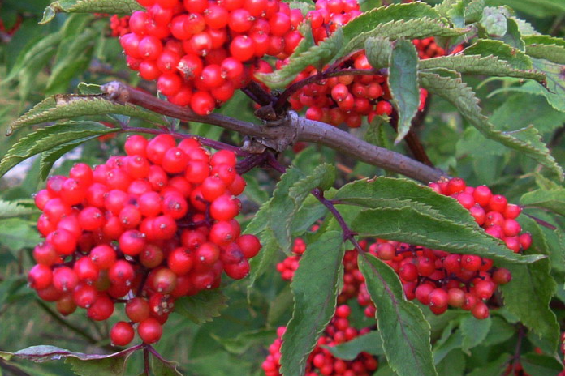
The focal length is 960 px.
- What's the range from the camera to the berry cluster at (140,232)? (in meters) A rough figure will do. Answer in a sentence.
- Measured from the camera, the berry cluster at (140,232) is 0.25 meters away.
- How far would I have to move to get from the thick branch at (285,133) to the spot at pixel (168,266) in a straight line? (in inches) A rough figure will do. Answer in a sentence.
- A straight line from the thick branch at (285,133) to the spot at pixel (168,266) would be 2 inches long.
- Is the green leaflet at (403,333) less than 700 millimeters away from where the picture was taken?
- yes
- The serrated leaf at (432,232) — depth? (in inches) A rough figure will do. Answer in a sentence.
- The serrated leaf at (432,232) lies at roughly 11 inches from the camera.
